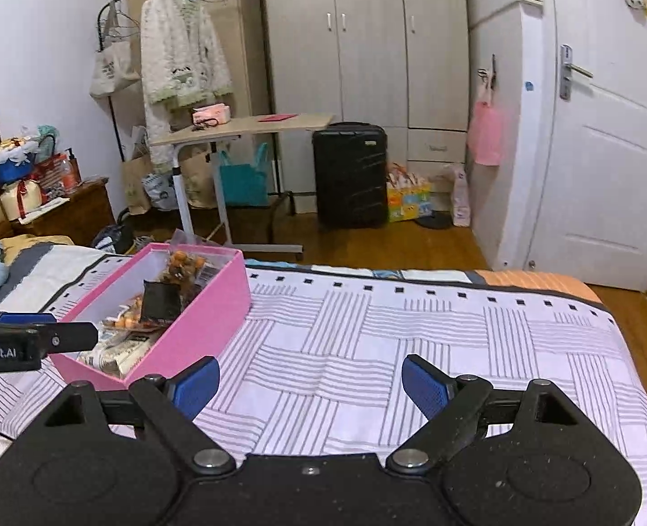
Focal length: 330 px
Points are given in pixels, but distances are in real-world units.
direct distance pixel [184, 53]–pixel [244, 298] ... 1.38 m.
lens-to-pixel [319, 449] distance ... 0.33 m.
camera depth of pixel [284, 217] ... 1.93 m.
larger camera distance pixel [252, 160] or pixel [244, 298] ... Pixel [252, 160].
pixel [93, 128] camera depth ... 1.47 m.
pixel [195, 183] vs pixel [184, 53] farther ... Pixel [195, 183].
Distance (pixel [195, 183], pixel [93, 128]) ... 0.76 m.
